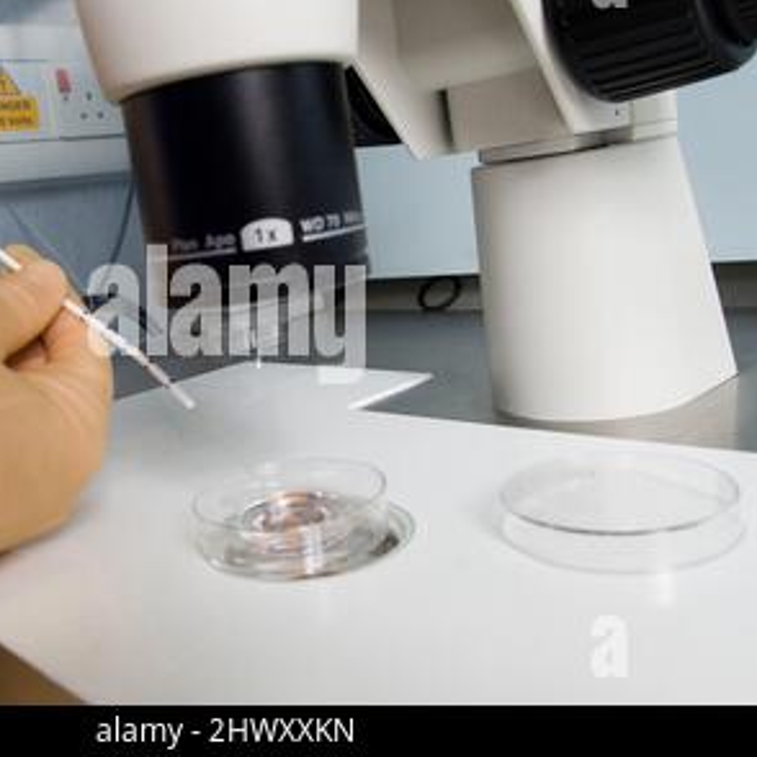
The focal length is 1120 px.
Prompt: Is the gap between the camera and the glass petri dish with liquid near (299, 521) smaller than 30cm?
Response: nope

Prompt: Is the gap between the camera and the petri dish near (624, 513) smaller than 21cm?
Response: nope

Prompt: Is the gap between the camera and pixel (511, 596) smaller than 18cm?
Response: nope

Prompt: Is the gap between the camera and pixel (261, 47) smaller than 20cm?
Response: nope

Prompt: Is the gap between the camera and pixel (755, 601) smaller than 90cm?
Response: yep

Prompt: Is the gap between the camera and pixel (457, 112) smaller than 28cm?
Response: nope

Prompt: How far off is the glass petri dish with liquid near (299, 521) from the petri dish near (624, 513), in cm? Answer in a sentence.
Response: In the real scene, the petri dish near (624, 513) and the glass petri dish with liquid near (299, 521) are separated by 12.2cm, point to point.

Prompt: Give an estimate of the distance between pixel (261, 47) and pixel (755, 601). Measure in cm. Answer in a sentence.
Response: The actual distance between pixel (261, 47) and pixel (755, 601) is close to 24.4cm.

